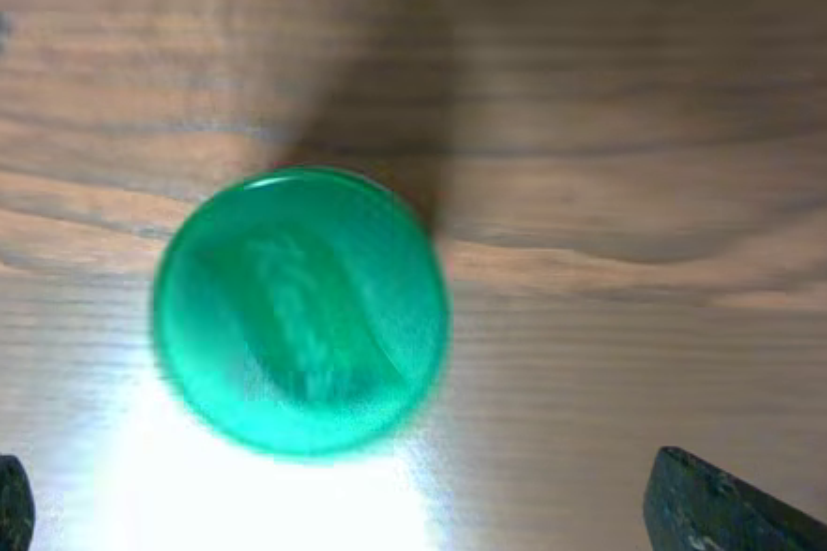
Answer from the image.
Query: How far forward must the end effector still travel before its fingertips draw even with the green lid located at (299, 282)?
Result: 4.6 centimetres
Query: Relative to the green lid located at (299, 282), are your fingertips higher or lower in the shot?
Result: Lower
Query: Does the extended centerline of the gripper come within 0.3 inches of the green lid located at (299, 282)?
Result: No
